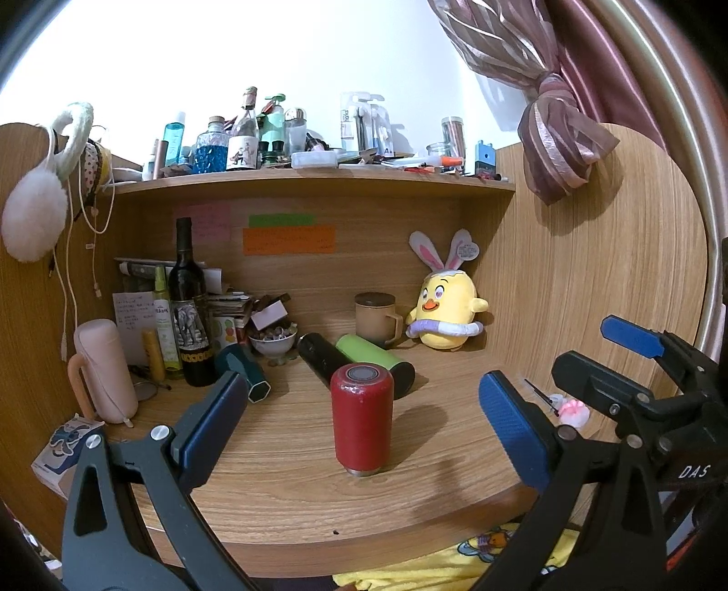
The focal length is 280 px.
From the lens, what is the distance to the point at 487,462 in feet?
0.892

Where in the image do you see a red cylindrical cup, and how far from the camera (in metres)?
[362, 418], 0.239 metres

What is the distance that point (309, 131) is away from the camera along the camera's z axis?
1.866 feet

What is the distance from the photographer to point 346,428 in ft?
0.804

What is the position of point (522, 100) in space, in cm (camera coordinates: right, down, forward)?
(34.9, -43.0, 43.2)

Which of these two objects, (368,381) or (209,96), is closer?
(368,381)

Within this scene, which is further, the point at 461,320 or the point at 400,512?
the point at 461,320

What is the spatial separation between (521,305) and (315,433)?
0.427 m

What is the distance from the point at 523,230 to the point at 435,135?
0.372m

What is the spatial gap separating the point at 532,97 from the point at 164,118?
2.805 ft

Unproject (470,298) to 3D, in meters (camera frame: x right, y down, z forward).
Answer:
(0.225, 0.009, 0.564)

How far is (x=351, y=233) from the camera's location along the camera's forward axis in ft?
2.077

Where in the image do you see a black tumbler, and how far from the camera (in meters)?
(319,357), 0.464 meters

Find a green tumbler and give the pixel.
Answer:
(376, 364)

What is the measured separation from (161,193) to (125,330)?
26.7cm

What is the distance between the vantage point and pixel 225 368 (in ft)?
1.332

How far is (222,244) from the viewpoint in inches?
22.30

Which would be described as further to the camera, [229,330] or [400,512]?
[229,330]

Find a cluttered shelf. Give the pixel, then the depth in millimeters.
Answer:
(319,175), 381 millimeters

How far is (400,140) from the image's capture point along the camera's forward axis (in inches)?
24.52

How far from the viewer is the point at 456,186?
0.454 metres

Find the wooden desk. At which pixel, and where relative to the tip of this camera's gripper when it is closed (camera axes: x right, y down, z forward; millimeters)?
(291, 500), offset (-74, 179, 94)

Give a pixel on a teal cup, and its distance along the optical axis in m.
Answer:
[250, 368], 0.406 m
